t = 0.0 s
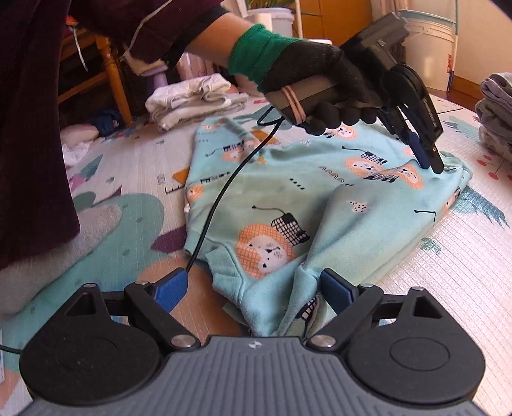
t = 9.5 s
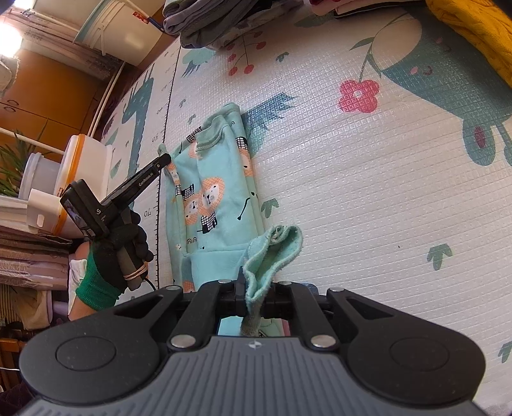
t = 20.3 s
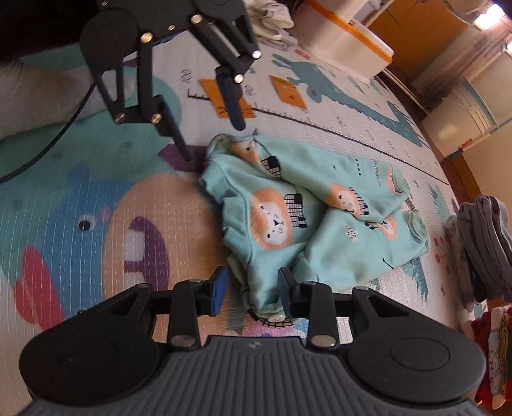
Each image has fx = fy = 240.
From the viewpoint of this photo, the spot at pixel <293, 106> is 37.2 cm away.
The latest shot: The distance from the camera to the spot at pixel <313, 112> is 39.4 cm.
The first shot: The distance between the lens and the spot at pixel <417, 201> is 19.9 cm.
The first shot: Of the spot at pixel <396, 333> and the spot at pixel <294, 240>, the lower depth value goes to the spot at pixel <396, 333>.
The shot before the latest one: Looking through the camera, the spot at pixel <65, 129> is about 113.5 cm away.
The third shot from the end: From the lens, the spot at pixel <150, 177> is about 38.6 cm away.
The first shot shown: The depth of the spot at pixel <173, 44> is 20.5 cm.
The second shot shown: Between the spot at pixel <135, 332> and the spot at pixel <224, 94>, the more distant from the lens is the spot at pixel <224, 94>.
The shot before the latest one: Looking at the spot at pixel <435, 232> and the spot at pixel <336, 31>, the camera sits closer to the spot at pixel <435, 232>.
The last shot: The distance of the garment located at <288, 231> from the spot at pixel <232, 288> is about 8.2 cm.
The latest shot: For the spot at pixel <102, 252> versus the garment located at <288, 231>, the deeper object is the garment located at <288, 231>.
